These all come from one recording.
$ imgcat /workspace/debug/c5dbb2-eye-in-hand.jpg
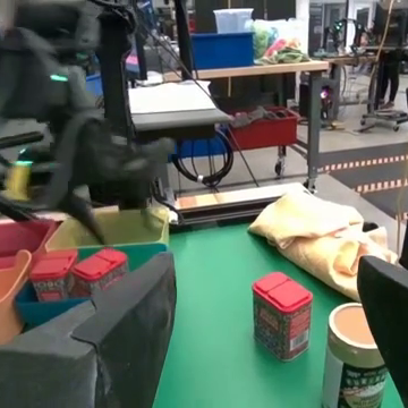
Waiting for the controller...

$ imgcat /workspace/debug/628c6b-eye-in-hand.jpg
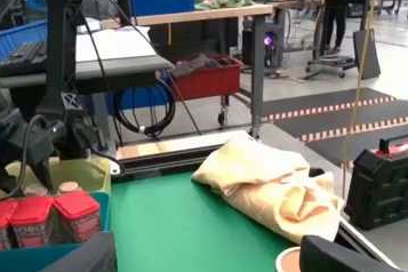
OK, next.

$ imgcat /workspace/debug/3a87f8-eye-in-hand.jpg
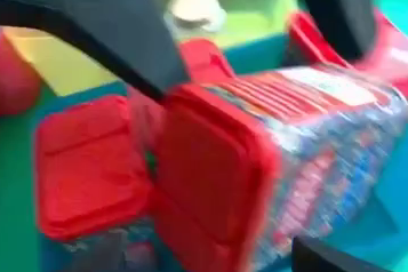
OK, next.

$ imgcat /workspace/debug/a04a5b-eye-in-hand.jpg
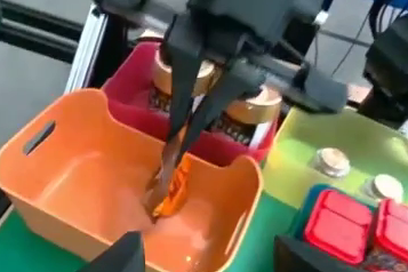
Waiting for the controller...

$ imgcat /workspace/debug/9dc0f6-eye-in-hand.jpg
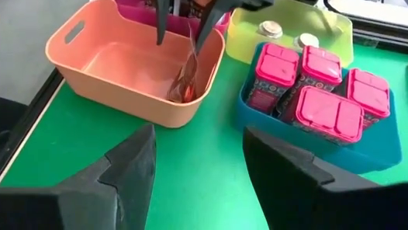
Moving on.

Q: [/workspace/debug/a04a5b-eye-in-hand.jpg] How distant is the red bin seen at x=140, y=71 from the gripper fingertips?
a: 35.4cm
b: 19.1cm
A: a: 35.4cm
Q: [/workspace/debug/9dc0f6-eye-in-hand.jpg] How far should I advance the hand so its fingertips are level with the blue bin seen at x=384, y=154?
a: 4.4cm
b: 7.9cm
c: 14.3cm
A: c: 14.3cm
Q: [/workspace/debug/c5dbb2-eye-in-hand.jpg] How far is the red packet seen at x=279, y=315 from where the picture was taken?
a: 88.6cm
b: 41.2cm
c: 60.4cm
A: b: 41.2cm
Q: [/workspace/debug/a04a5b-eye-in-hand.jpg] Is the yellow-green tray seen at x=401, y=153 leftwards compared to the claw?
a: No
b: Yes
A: a: No
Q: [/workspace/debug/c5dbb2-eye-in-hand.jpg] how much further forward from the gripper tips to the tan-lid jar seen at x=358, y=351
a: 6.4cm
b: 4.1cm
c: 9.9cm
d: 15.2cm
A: d: 15.2cm
